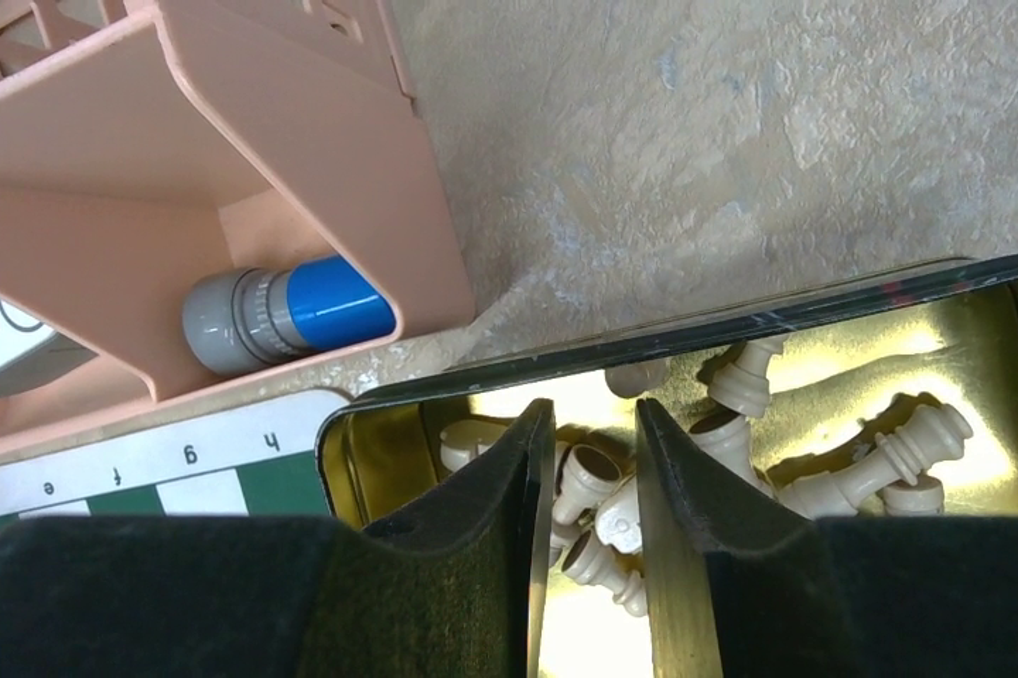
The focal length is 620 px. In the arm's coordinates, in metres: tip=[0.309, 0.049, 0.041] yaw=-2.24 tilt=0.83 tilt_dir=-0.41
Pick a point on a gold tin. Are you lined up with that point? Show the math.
Gold tin: at (1007, 338)
Going straight down, the gripper lands at: (618, 394)
Error right in the picture ≈ 0.098 m
Error up in the picture ≈ 0.018 m
Picture right, in the arm's axes = (cos(yaw), sin(yaw)) = (cos(-2.24), sin(-2.24)) = (-0.620, -0.784)
Picture up, in the arm's axes = (-sin(yaw), cos(yaw)) = (0.784, -0.620)
Move = error right × picture right + error up × picture up = 0.098 × (-0.620, -0.784) + 0.018 × (0.784, -0.620) = (-0.047, -0.088) m
Target = tip + move = (0.309, 0.049) + (-0.047, -0.088) = (0.262, -0.039) m
Distance to move = √((-0.047)² + (-0.088)²) = 0.100 m
Lined up (within 0.02 m)? 0.100 ≥ 0.02, so no
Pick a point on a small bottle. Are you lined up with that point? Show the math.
Small bottle: at (262, 317)
Going straight down, the gripper lands at: (618, 394)
Error right in the picture ≈ -0.097 m
Error up in the picture ≈ 0.021 m
Picture right, in the arm's axes = (cos(yaw), sin(yaw)) = (cos(-2.24), sin(-2.24)) = (-0.620, -0.784)
Picture up, in the arm's axes = (-sin(yaw), cos(yaw)) = (0.784, -0.620)
Move = error right × picture right + error up × picture up = -0.097 × (-0.620, -0.784) + 0.021 × (0.784, -0.620) = (0.077, 0.063) m
Target = tip + move = (0.309, 0.049) + (0.077, 0.063) = (0.386, 0.112) m
Distance to move = √(0.077² + 0.063²) = 0.099 m
Lined up (within 0.02 m)? 0.099 ≥ 0.02, so no
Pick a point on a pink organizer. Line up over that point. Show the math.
Pink organizer: at (238, 92)
Going straight down, the gripper lands at: (618, 394)
Error right in the picture ≈ -0.055 m
Error up in the picture ≈ 0.066 m
Picture right, in the arm's axes = (cos(yaw), sin(yaw)) = (cos(-2.24), sin(-2.24)) = (-0.620, -0.784)
Picture up, in the arm's axes = (-sin(yaw), cos(yaw)) = (0.784, -0.620)
Move = error right × picture right + error up × picture up = -0.055 × (-0.620, -0.784) + 0.066 × (0.784, -0.620) = (0.086, 0.002) m
Target = tip + move = (0.309, 0.049) + (0.086, 0.002) = (0.395, 0.051) m
Distance to move = √(0.086² + 0.002²) = 0.086 m
Lined up already (within 0.02 m)? 0.086 ≥ 0.02, so no
